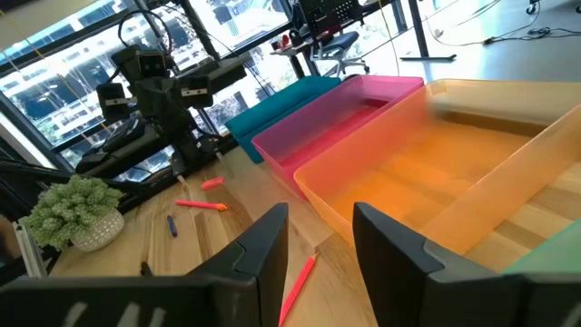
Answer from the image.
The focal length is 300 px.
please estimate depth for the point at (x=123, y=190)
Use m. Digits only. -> 0.672
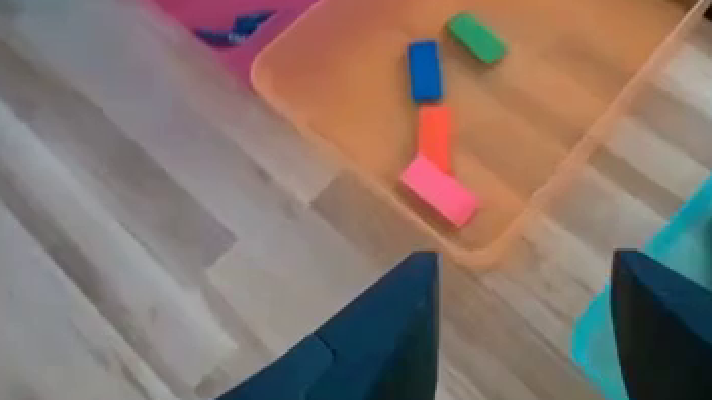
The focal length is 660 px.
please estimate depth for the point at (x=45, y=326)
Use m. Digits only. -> 0.445
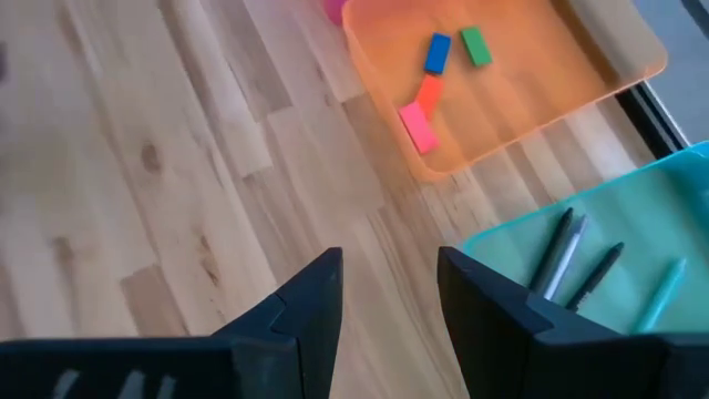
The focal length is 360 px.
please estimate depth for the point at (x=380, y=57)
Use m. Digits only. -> 0.391
